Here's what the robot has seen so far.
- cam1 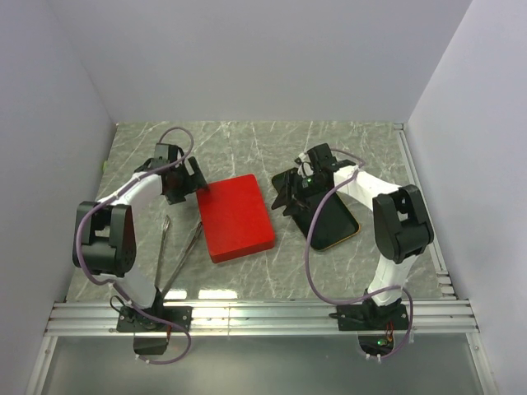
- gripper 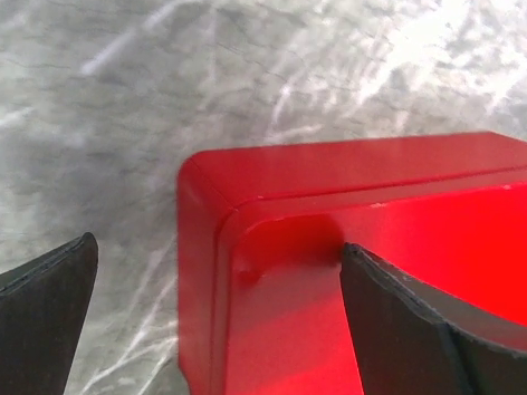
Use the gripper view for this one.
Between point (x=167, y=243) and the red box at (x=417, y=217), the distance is 10.8 cm.
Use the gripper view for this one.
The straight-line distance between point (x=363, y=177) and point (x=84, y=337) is 14.7 cm.
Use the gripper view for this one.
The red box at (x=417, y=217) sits 16.0 cm from the camera.
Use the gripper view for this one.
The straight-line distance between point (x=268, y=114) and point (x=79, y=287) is 11.0 cm.
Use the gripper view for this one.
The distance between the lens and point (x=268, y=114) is 19.7 cm.
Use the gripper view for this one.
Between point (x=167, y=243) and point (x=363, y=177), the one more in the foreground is point (x=363, y=177).
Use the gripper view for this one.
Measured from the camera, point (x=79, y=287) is 13.1 cm away.
